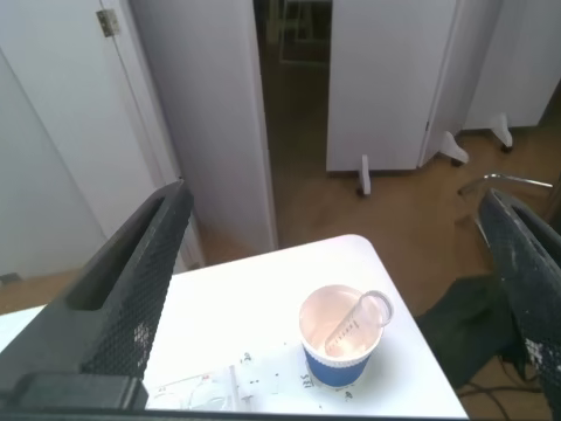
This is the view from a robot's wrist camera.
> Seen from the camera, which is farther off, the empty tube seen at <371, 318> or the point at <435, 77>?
The point at <435, 77>.
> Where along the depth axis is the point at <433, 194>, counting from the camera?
Roughly 151.4 cm.
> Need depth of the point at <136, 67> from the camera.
Roughly 75.0 cm.
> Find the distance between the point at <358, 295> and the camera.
Roughly 33.9 cm.
